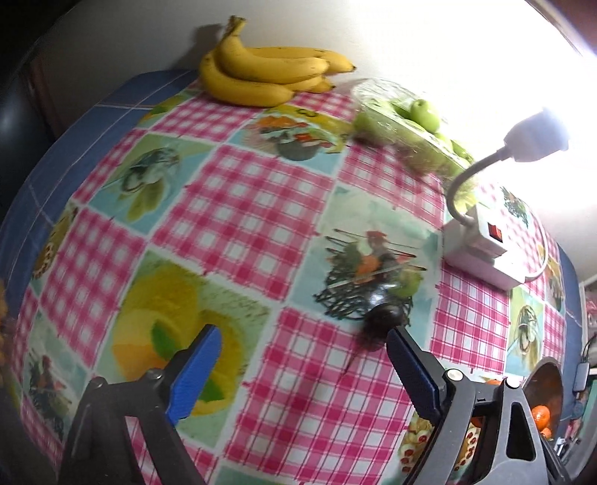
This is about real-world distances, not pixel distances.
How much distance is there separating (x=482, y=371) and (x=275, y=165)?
282 millimetres

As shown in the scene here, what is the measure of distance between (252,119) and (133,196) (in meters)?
0.16

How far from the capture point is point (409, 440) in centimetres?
12.5

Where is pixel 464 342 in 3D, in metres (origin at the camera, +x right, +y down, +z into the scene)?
(0.147, 0.072, 0.161)

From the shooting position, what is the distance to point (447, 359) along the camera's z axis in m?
0.15

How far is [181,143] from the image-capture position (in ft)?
0.66

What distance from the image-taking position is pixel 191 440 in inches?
4.27

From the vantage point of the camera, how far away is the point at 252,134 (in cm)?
21.4

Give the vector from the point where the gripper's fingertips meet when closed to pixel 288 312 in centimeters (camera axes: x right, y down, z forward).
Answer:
(-1.0, -0.1, 2.4)

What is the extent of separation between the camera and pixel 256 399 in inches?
5.08

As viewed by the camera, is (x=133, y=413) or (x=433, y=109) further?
(x=433, y=109)

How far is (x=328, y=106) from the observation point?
0.864ft

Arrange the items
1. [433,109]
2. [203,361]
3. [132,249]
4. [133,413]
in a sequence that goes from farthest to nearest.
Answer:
1. [433,109]
2. [132,249]
3. [203,361]
4. [133,413]

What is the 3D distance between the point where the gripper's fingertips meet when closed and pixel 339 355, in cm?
4.2

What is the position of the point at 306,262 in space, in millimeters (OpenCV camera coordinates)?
(3, 0, 170)

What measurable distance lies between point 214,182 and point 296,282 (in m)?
0.12

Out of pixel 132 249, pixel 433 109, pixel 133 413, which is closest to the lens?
pixel 133 413

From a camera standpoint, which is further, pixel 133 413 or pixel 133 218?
pixel 133 218

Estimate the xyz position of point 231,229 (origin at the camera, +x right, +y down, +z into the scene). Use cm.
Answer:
(-5.5, -2.6, 17.2)

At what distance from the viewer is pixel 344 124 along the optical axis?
0.815 ft

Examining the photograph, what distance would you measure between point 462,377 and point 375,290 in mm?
107

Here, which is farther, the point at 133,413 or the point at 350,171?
the point at 350,171

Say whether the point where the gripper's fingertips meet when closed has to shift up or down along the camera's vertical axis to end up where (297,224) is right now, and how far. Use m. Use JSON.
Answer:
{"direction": "up", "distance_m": 0.065}

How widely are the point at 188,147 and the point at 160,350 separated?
0.20 meters

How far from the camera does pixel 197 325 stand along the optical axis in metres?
0.14

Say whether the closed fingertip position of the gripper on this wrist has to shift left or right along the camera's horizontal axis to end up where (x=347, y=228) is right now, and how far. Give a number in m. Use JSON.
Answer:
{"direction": "right", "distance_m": 0.037}

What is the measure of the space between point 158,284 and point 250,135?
0.574ft
